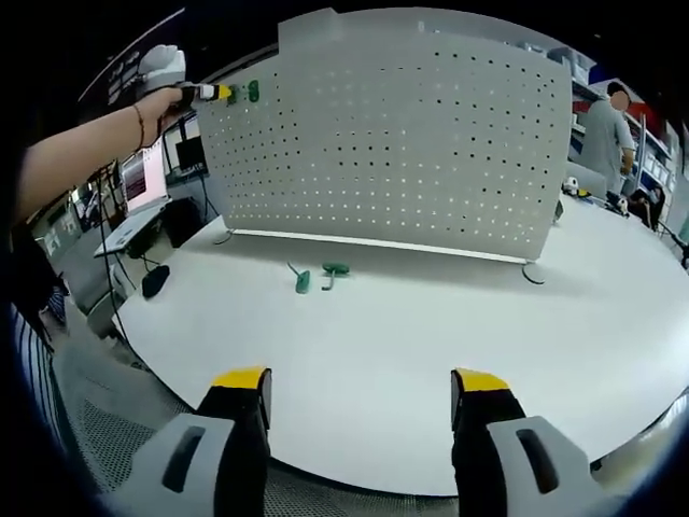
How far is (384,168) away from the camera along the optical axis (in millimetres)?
333

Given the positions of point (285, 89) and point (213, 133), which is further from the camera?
point (213, 133)

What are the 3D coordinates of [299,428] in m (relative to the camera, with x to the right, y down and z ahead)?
(-0.058, 0.162, 0.178)

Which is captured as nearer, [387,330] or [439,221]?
[387,330]

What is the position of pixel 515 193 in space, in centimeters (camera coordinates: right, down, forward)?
(24.7, -11.3, 28.5)

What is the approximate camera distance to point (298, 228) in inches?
17.97

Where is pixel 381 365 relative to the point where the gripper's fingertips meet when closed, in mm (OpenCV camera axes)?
(14, 56, 107)

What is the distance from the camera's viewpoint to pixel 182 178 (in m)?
1.973

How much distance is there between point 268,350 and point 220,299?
152mm

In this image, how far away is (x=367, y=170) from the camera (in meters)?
0.343

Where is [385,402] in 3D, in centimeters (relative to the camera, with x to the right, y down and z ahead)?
(2.7, 13.8, 19.9)

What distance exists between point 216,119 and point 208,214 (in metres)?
2.267

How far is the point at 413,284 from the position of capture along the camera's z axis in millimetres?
335

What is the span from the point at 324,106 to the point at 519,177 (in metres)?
0.322

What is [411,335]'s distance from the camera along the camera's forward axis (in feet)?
0.864

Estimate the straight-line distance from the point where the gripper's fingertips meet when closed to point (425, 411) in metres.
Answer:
0.120

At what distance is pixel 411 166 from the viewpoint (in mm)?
318

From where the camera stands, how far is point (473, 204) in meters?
0.323

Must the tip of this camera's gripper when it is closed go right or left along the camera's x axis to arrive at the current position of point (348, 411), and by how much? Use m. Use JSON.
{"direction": "left", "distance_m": 0.022}

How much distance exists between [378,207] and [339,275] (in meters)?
0.132

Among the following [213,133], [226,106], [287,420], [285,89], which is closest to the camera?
[287,420]

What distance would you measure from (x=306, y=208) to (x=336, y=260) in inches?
4.72

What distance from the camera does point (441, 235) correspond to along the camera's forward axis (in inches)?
14.72

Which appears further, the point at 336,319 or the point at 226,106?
the point at 226,106

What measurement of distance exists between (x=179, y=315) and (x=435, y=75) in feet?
1.821

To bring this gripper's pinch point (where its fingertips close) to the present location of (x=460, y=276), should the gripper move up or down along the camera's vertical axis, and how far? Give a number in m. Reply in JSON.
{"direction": "up", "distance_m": 0.037}

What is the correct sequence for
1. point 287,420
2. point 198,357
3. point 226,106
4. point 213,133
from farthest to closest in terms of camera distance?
1. point 213,133
2. point 226,106
3. point 198,357
4. point 287,420
